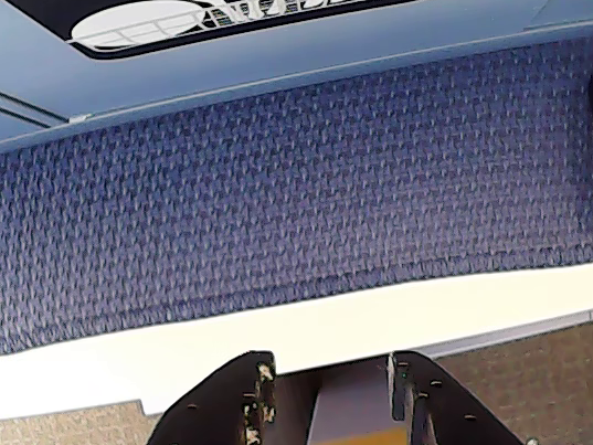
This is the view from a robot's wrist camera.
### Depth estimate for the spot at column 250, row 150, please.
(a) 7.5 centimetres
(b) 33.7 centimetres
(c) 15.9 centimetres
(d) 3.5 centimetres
(b)

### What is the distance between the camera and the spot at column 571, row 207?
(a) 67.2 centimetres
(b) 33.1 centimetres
(b)

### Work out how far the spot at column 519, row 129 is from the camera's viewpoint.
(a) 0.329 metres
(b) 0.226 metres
(a)

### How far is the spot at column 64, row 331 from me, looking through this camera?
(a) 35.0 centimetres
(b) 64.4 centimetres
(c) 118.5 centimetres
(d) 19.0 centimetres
(a)

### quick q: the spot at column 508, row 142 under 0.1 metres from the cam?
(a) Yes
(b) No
(b)

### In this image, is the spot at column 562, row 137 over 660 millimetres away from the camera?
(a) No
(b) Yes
(a)

